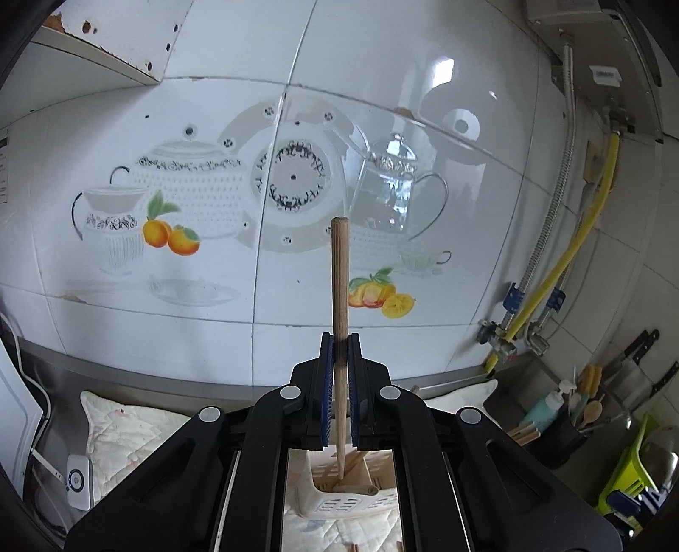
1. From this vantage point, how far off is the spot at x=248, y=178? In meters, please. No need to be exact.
Roughly 0.22 m.
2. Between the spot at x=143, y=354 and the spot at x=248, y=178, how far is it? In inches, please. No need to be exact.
Roughly 10 in.
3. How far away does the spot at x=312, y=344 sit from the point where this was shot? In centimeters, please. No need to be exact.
Roughly 32 cm.
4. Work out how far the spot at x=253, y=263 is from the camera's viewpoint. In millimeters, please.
Roughly 254 mm.
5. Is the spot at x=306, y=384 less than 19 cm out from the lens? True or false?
True.
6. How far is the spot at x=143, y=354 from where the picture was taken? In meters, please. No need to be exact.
Roughly 0.26 m.
